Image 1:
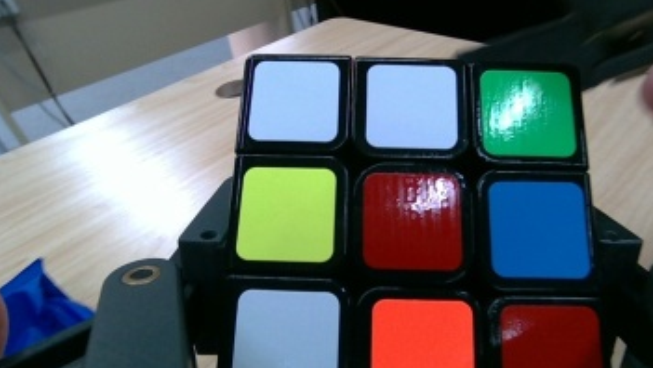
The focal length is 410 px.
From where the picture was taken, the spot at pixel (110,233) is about 29 cm away.
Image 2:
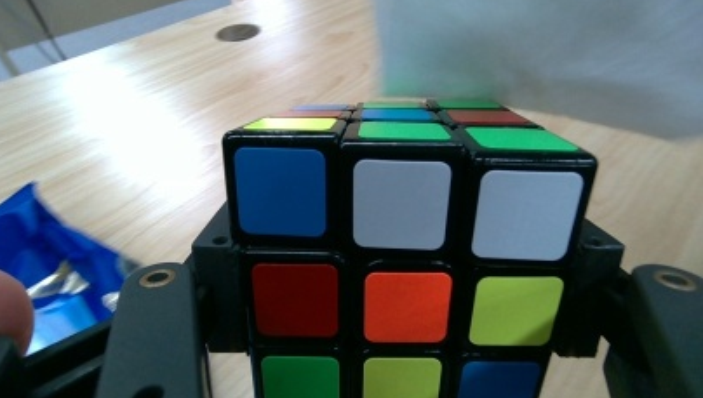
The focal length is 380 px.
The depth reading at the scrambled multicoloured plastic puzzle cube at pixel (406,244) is 7 cm.
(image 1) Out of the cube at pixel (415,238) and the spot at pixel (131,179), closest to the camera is the cube at pixel (415,238).
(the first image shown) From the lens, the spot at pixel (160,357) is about 5 cm away.
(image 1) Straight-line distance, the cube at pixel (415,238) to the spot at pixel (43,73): 163 cm.
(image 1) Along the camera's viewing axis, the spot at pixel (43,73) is 135 cm out.
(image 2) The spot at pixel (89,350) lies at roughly 7 cm from the camera.
